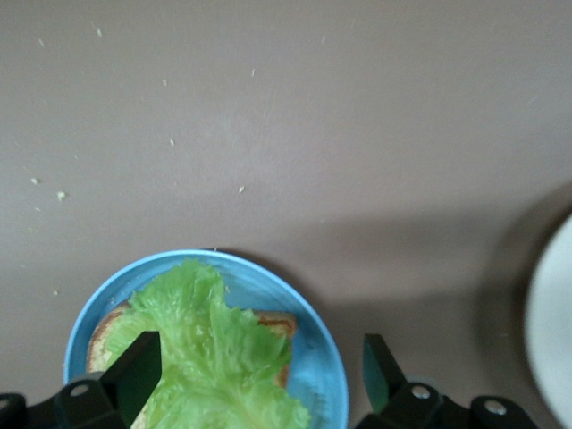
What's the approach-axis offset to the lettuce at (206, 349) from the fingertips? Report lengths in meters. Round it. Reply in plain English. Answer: About 0.05 m along the axis.
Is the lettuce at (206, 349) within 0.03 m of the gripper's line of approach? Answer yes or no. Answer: No.
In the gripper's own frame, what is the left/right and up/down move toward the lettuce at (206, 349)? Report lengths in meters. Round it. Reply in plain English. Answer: You'd move 0.04 m left and 0.03 m down.
